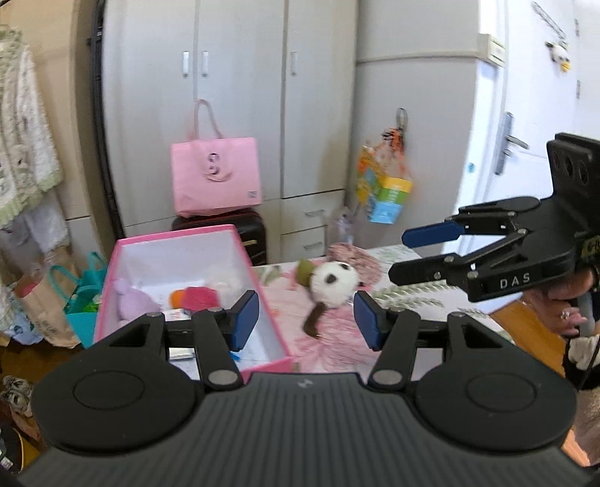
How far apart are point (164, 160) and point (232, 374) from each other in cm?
105.6

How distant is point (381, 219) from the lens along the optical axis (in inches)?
40.32

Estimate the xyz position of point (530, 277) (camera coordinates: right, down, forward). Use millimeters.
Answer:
(131, 27, 120)

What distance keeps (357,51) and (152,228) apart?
122.1 cm

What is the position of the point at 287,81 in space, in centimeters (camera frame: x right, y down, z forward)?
(-6.2, -60.3, 101.8)

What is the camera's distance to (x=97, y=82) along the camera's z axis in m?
0.73

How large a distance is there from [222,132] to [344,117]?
0.56m

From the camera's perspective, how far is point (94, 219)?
0.99m

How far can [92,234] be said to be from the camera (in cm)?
99.8

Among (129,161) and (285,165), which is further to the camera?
(285,165)

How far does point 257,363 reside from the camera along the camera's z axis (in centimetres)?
34.4

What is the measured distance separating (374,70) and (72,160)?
1337 mm

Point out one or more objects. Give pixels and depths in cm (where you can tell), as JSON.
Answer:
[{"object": "magenta pompom", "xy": [201, 298], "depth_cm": 36.7}, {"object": "purple plush", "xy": [129, 300], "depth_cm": 32.7}, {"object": "floral table cover", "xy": [330, 337], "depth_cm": 40.1}, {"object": "orange ball", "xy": [176, 298]}]

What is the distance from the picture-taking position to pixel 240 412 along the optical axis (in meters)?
0.05

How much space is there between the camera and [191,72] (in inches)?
32.94

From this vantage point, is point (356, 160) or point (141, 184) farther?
point (356, 160)

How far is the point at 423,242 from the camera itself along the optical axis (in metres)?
0.24

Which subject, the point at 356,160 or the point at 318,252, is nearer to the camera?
the point at 356,160
